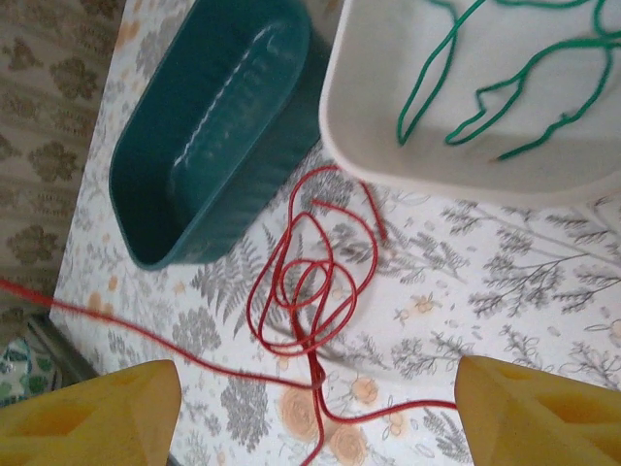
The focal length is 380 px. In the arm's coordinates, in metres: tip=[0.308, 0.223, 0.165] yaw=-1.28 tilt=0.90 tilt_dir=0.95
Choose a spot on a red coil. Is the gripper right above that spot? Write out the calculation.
Red coil: at (310, 291)
Spot straight below the gripper: (481, 344)
Error right in the picture ≈ -0.118 m
Error up in the picture ≈ 0.036 m
Picture right, in the arm's axes = (cos(yaw), sin(yaw)) = (cos(-1.28), sin(-1.28)) = (0.287, -0.958)
Picture up, in the arm's axes = (-sin(yaw), cos(yaw)) = (0.958, 0.287)
Move = error right × picture right + error up × picture up = -0.118 × (0.287, -0.958) + 0.036 × (0.958, 0.287) = (0.001, 0.123) m
New position = tip + move = (0.308, 0.223) + (0.001, 0.123) = (0.309, 0.346) m
Length of the move = √(0.001² + 0.123²) = 0.123 m
Lined up (within 0.02 m)? 0.123 ≥ 0.02, so no
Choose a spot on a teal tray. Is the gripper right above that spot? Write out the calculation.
Teal tray: at (214, 126)
Spot straight below the gripper: (481, 344)
Error right in the picture ≈ -0.229 m
Error up in the picture ≈ 0.207 m
Picture right, in the arm's axes = (cos(yaw), sin(yaw)) = (cos(-1.28), sin(-1.28)) = (0.287, -0.958)
Picture up, in the arm's axes = (-sin(yaw), cos(yaw)) = (0.958, 0.287)
Move = error right × picture right + error up × picture up = -0.229 × (0.287, -0.958) + 0.207 × (0.958, 0.287) = (0.133, 0.279) m
New position = tip + move = (0.308, 0.223) + (0.133, 0.279) = (0.441, 0.502) m
Length of the move = √(0.133² + 0.279²) = 0.309 m
Lined up (within 0.02 m)? 0.309 ≥ 0.02, so no
